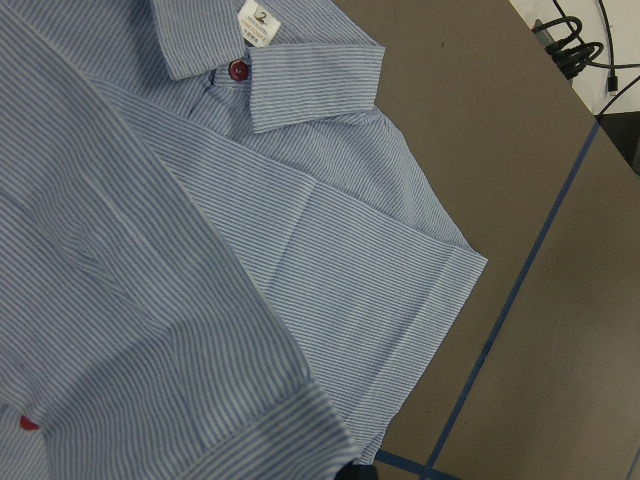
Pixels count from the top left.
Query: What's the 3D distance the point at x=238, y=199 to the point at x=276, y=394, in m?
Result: Close to 0.159 meters.
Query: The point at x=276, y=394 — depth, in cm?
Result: Its depth is about 18.1 centimeters.
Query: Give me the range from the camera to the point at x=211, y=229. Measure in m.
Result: Estimated at 0.212 meters.
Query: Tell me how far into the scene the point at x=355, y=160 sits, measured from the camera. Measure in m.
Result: The depth is 0.352 meters.
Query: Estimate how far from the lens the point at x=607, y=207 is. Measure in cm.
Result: Close to 53.0 centimeters.
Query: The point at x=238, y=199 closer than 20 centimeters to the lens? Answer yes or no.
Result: no
